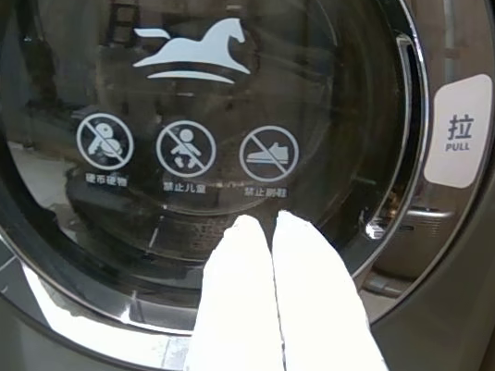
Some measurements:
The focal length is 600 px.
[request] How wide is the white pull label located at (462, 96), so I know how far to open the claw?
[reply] 0.050 m.
